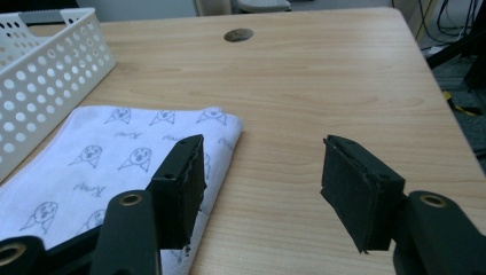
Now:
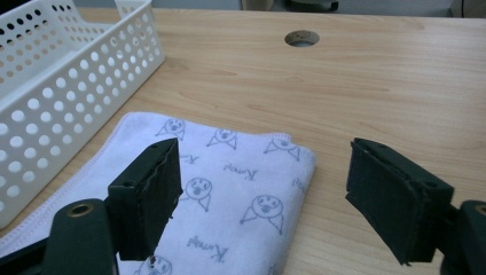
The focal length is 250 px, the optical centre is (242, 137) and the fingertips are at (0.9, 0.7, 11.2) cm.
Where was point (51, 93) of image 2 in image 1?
[0, 93]
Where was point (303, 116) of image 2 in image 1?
[236, 95]
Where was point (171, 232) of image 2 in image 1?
[116, 190]
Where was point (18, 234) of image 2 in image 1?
out of view
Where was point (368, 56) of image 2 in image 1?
[293, 43]
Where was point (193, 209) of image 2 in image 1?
[135, 171]
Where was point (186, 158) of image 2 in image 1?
[130, 135]
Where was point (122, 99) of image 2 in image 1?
[75, 100]
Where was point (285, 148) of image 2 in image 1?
[214, 116]
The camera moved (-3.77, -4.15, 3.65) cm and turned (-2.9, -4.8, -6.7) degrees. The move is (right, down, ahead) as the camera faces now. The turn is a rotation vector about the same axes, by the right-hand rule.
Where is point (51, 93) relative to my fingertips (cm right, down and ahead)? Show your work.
In image 1: (0, 93)
Lens distortion: small
Corrected for the turn = (0, 93) rotated by (2.9, 4.8, 6.7) degrees = (42, 58)
Parallax in y = 58 - 93 = -35 px
Pixels from centre = 58 - 137 = -79 px
Depth = (focal length × move down - pixels from centre × move ahead) / parallax = (250 × (-4.15) - (-79) × 3.65) / (-35) = (-1037.5 - (-288.35)) / (-35) = -749.15 / (-35) = 21.4 cm
Right of the camera ≈ -16.6 cm
Down from the camera ≈ -3.8 cm
Offset = (right, down, depth) - fingertips = (-16.6, -3.8, 21.4) - (0.9, 0.7, 11.2) = (-17.5, -4.5, 10.2) cm
Between the fingers? no
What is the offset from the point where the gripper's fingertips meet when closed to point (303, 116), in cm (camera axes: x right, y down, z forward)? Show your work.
In image 1: (236, 95)
Lens distortion: small
Corrected for the turn = (236, 95) rotated by (2.9, 4.8, 6.7) degrees = (263, 83)
Parallax in x = 263 - 303 = -40 px
Pixels from centre = 263 - 242 = 21 px
Depth = (focal length × move right - pixels from centre × move ahead) / parallax = (250 × (-3.77) - 21 × 3.65) / (-40) = (-942.5 - 76.65) / (-40) = -1019.15 / (-40) = 25.5 cm
Right of the camera = (x - centre x) × depth / focal length = (303 - 242) × 25.5 / 250 = 6.2 cm
Down from the camera = (y - centre y) × depth / focal length = (116 - 137) × 25.5 / 250 = -2.1 cm
Offset = (right, down, depth) - fingertips = (6.2, -2.1, 25.5) - (0.9, 0.7, 11.2) = (5.3, -2.8, 14.3) cm
Between the fingers? no
